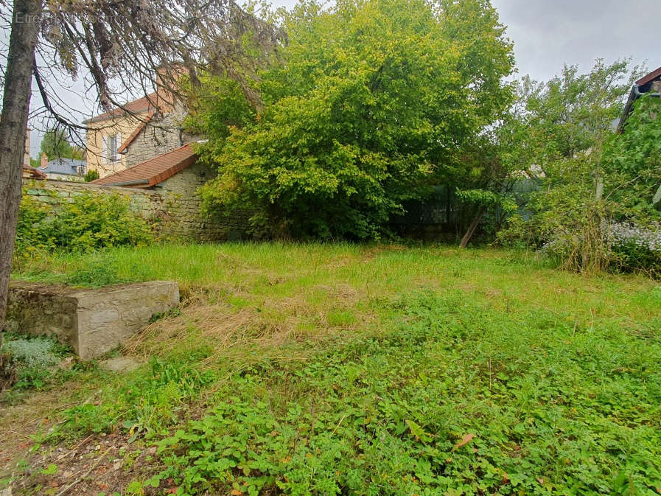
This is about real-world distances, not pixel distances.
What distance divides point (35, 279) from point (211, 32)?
133 inches

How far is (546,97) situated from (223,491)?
708 inches

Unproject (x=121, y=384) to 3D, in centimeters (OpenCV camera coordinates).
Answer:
(-153, 100, 257)

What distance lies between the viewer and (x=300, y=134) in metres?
8.46

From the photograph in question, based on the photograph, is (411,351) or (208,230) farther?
(208,230)

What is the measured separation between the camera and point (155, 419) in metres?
2.10

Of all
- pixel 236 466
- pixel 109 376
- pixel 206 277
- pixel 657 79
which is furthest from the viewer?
pixel 657 79

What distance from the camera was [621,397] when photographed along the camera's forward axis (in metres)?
2.21

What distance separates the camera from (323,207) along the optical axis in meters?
10.2

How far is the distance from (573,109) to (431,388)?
16.6 m

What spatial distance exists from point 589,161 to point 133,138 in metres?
15.2

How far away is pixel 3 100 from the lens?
250 cm

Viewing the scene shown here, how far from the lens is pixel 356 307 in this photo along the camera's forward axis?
160 inches

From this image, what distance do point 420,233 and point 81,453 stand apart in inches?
493

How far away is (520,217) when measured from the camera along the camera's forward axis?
7491 millimetres

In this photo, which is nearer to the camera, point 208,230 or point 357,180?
point 357,180

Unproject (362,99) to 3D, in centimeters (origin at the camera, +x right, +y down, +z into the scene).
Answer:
(77, -351, 835)

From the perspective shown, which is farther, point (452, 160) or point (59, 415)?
point (452, 160)

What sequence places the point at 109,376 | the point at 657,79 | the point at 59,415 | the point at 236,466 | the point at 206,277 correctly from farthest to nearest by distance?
the point at 657,79 > the point at 206,277 > the point at 109,376 > the point at 59,415 > the point at 236,466

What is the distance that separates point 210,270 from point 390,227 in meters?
9.44

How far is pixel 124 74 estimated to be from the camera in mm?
3244

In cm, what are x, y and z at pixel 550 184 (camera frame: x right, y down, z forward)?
(585, -169, 943)

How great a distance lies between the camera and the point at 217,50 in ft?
11.3
